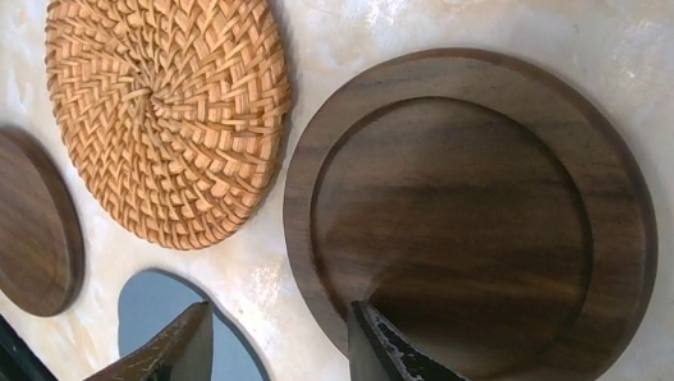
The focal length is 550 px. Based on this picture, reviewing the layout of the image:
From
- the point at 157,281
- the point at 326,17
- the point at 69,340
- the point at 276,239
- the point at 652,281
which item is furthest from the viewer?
the point at 69,340

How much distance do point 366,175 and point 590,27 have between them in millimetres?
58

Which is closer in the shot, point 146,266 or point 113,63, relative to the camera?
point 113,63

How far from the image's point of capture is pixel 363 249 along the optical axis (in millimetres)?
147

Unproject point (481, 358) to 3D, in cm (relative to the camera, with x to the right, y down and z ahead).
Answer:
(3.5, 4.1, 13.5)

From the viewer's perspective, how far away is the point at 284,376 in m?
0.179

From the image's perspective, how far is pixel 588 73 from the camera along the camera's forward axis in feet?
0.379

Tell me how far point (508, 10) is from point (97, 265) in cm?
18.4

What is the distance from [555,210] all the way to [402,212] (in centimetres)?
3.5

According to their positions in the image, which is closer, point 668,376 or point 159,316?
point 668,376

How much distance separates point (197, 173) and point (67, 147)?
0.070 metres

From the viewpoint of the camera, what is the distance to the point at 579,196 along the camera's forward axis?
11.6cm

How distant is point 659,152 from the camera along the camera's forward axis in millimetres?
112

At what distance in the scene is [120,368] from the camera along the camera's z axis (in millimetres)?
92

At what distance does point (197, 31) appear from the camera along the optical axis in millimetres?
159

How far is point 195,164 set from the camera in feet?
0.563

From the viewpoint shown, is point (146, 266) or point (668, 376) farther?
point (146, 266)

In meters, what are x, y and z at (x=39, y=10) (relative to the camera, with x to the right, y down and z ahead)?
(-0.112, -0.067, 0.205)

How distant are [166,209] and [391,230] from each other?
0.273 ft

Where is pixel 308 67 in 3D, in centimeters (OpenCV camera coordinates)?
(-0.8, -3.2, 14.9)

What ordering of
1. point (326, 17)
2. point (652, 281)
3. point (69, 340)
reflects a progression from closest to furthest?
point (652, 281)
point (326, 17)
point (69, 340)

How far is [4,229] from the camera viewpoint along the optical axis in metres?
0.247
